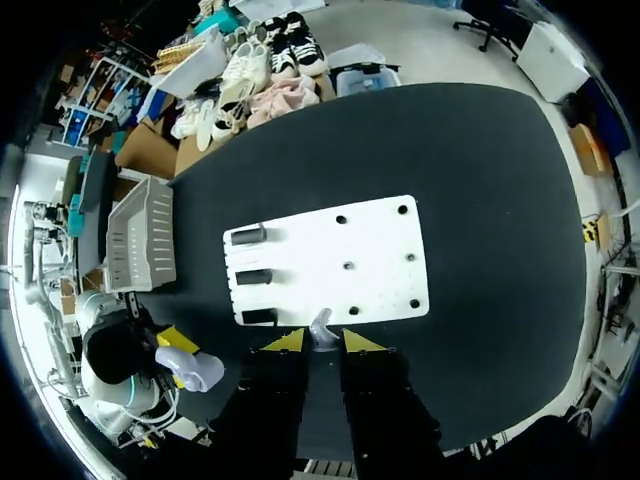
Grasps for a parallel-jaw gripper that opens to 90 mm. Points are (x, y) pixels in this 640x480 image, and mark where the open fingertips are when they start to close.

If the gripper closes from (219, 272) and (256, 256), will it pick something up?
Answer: No

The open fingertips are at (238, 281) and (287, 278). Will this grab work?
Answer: Yes

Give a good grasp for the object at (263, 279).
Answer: [[258, 262], [261, 289]]

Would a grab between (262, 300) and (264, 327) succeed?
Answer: Yes

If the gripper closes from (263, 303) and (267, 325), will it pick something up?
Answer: Yes

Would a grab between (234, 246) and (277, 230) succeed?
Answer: Yes

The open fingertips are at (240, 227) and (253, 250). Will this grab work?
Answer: Yes

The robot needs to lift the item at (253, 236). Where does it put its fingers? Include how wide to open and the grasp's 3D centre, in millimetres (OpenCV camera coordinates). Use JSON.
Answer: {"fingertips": [[252, 223], [255, 250]], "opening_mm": 42, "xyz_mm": [-105, -21, 303]}

